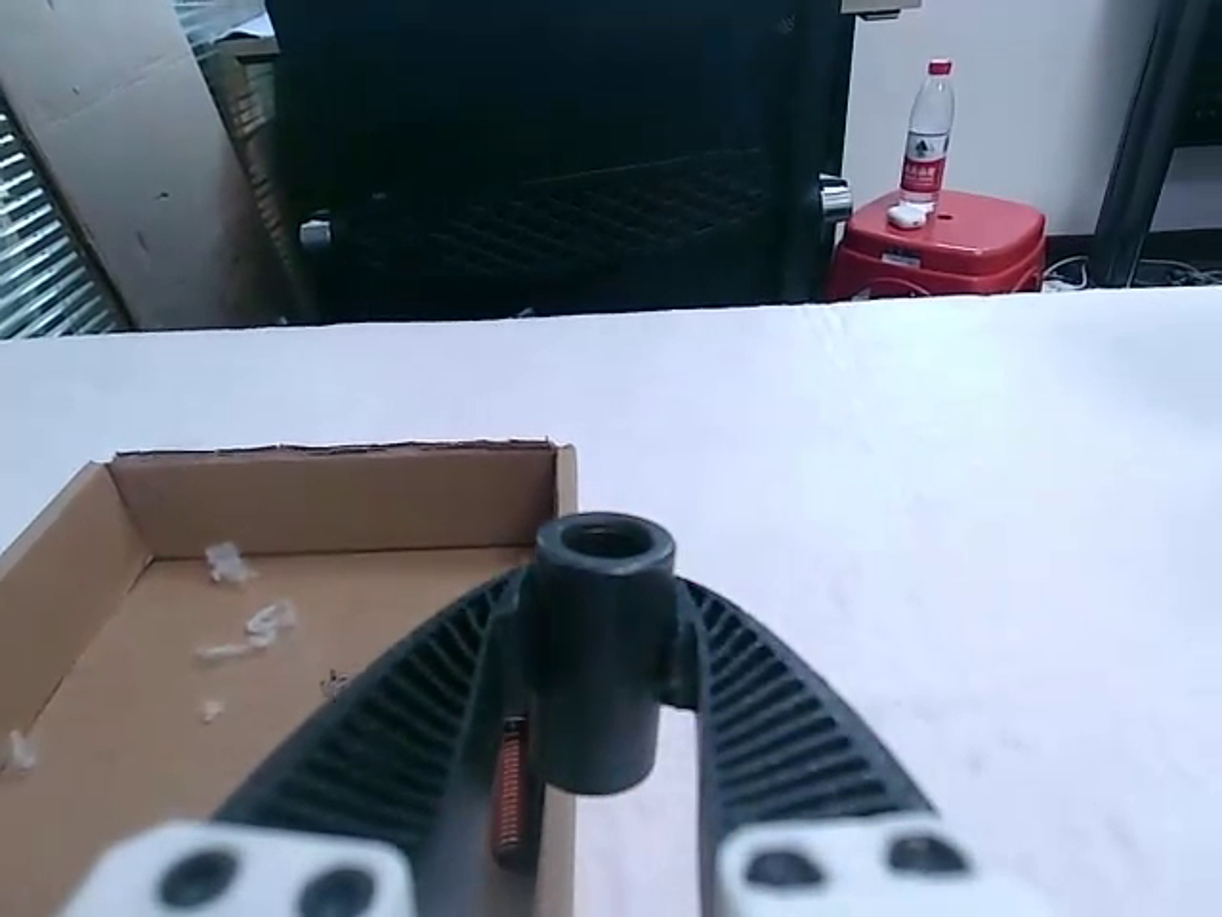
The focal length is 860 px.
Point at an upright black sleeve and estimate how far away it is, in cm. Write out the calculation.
Pixel: (606, 669)
Opposite edges: (583, 793), (613, 514)
Size in the image = √((613 - 583)² + (793 - 514)²) = 281 px
Actual size ≈ 4.2 cm
Depth = focal length · actual size / size in the image = 860 · 4.2 / 281 = 12.9 cm
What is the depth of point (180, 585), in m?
0.305
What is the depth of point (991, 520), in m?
0.312
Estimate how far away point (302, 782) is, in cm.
8.6
